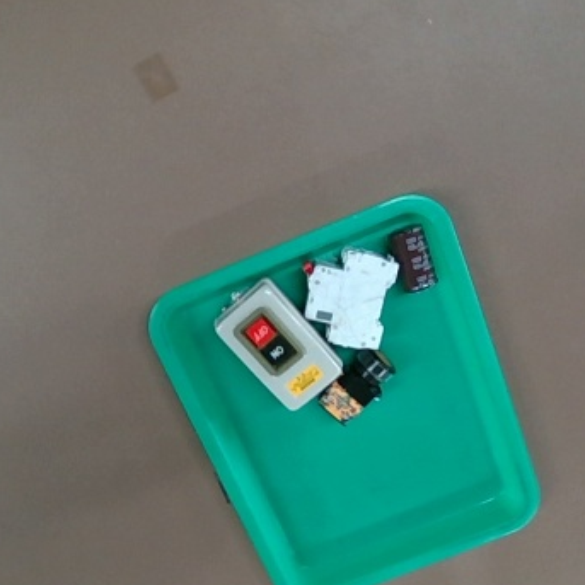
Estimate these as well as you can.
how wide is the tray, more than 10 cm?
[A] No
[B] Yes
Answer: B
